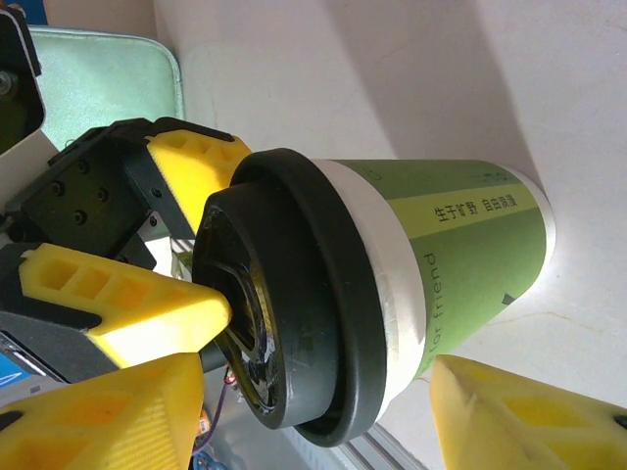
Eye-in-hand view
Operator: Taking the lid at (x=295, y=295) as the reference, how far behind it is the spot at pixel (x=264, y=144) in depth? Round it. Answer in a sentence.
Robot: The spot at pixel (x=264, y=144) is farther by 26 centimeters.
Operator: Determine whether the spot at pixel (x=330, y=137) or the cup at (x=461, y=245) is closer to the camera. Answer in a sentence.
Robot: That would be the cup at (x=461, y=245).
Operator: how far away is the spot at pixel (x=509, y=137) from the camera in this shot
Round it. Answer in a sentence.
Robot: It's 16 centimeters away.
